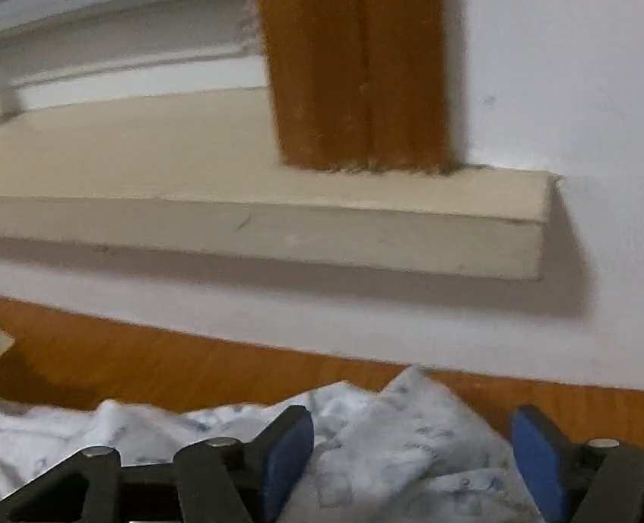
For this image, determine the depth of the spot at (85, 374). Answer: 29.7 cm
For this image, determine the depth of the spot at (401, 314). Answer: 26.9 cm
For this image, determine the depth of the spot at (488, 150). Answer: 21.0 cm
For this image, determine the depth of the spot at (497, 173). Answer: 20.8 cm
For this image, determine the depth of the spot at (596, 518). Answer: 6.5 cm
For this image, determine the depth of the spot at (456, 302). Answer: 25.9 cm
